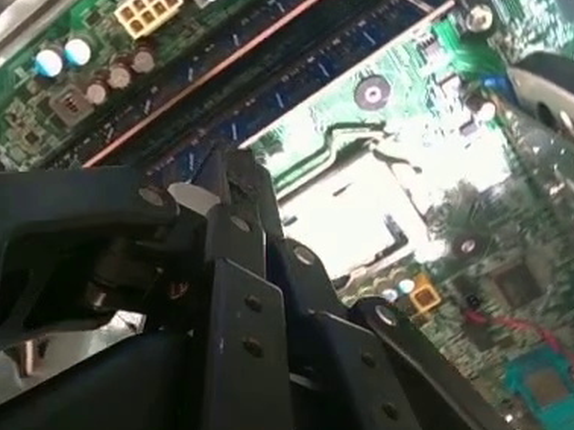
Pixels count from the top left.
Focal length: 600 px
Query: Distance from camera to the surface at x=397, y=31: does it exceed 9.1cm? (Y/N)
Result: Y.
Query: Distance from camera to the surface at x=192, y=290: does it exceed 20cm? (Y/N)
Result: N.
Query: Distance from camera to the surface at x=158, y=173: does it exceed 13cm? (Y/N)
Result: Y.
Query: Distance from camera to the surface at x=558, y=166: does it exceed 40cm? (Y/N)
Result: N.
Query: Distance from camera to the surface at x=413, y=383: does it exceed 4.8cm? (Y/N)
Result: Y.
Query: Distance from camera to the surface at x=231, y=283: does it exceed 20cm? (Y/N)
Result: N.
